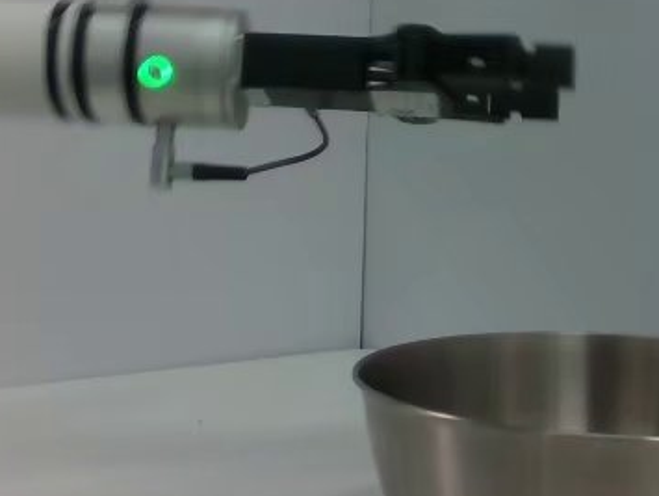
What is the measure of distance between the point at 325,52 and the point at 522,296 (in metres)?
0.403

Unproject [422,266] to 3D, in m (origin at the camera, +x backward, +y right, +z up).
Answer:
(-1.023, 0.085, -0.017)

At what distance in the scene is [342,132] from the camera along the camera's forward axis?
105.5 cm

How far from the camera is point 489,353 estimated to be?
0.562m

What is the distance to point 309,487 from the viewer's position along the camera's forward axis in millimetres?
637

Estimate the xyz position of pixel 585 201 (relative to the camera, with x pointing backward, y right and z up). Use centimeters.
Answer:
(-85.6, 19.8, 3.6)

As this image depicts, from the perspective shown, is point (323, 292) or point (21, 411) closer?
point (21, 411)

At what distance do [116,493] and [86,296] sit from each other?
1.081ft

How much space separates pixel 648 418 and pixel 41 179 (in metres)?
0.537

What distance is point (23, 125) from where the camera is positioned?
88.4cm

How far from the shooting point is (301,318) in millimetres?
1055

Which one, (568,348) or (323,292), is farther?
(323,292)

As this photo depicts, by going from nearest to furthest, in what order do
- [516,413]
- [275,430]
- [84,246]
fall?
1. [516,413]
2. [275,430]
3. [84,246]

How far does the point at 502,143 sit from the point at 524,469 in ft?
1.853

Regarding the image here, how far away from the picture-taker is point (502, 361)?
1.848 feet

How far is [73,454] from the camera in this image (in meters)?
0.707

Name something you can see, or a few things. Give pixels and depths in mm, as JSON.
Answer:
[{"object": "bowl", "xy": [619, 489], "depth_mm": 381}]

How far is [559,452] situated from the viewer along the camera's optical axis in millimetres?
384
